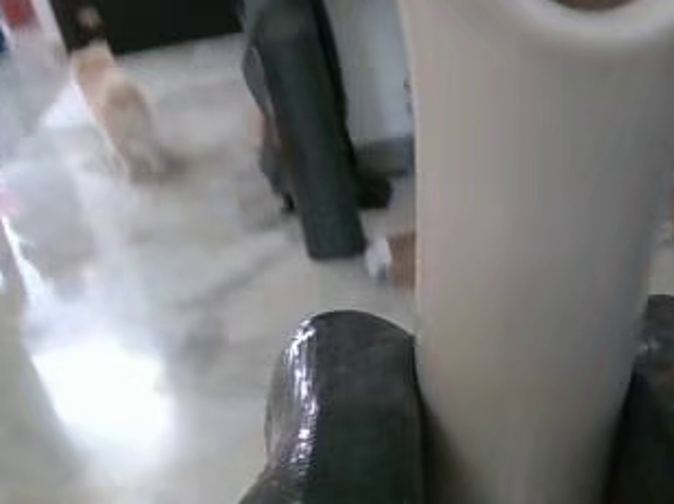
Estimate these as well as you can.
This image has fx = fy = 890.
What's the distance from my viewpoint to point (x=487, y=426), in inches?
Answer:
3.0 in
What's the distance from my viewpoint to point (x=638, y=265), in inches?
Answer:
2.8 in
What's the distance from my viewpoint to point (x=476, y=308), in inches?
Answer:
2.8 in
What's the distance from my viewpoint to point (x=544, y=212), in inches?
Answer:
2.6 in
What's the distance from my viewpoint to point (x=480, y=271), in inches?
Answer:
2.8 in
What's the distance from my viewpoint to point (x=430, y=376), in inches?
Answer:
3.2 in
